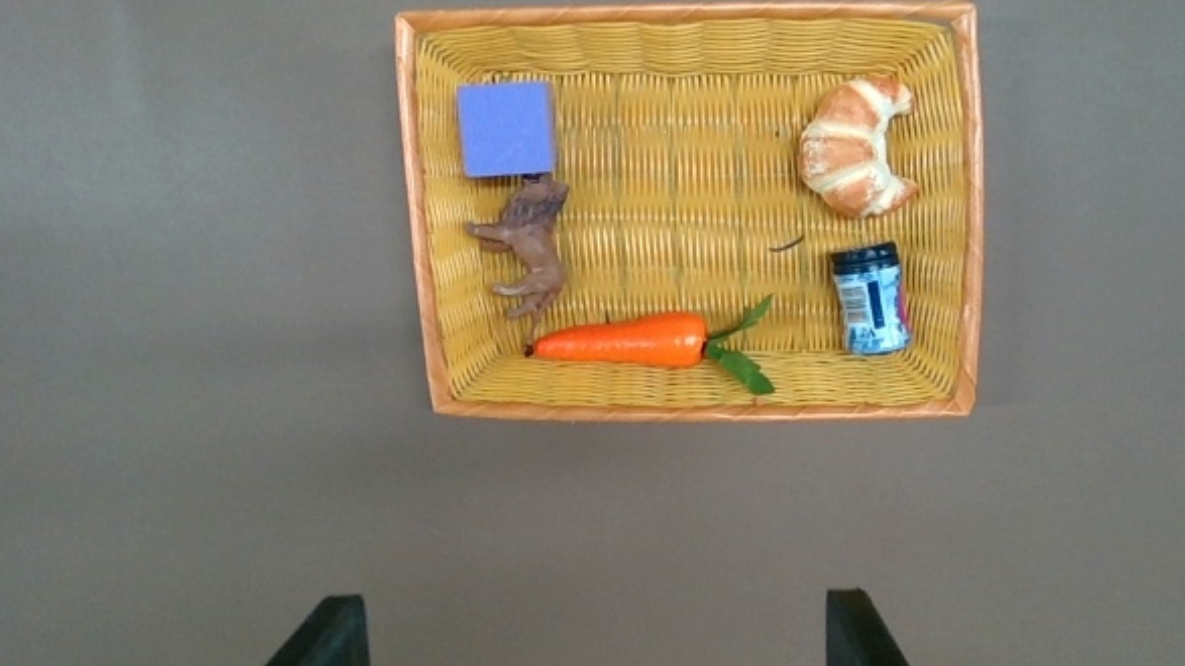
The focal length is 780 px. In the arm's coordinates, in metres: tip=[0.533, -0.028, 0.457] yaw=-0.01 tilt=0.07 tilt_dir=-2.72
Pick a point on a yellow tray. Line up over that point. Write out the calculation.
Yellow tray: pixel (687, 15)
Where the gripper would land: (664, 318)
Offset right in the image ≈ 0.018 m
Offset up in the image ≈ 0.207 m
Image right, in the arm's axes = (cos(yaw), sin(yaw)) = (cos(-0.01), sin(-0.01)) = (1.000, -0.010)
Image up, in the arm's axes = (-sin(yaw), cos(yaw)) = (0.010, 1.000)
Move = offset right × image right + offset up × image up = 0.018 × (1.000, -0.010) + 0.207 × (0.010, 1.000) = (0.020, 0.207) m
Goal = tip + move = (0.533, -0.028) + (0.020, 0.207) = (0.553, 0.179) m
Distance to move = √(0.020² + 0.207²) = 0.208 m
Already lined up (within 0.02 m)? 0.208 ≥ 0.02, so no
